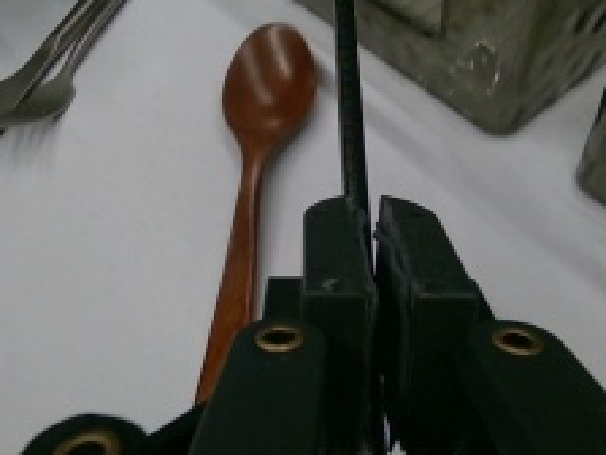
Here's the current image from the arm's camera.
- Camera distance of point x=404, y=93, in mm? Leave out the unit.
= 256
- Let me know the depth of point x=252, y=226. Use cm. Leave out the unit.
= 21.5
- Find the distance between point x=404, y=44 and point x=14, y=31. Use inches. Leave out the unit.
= 8.7
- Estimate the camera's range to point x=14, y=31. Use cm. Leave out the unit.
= 32.2
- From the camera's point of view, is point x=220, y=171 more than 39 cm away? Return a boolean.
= false
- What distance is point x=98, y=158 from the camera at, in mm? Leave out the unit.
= 258
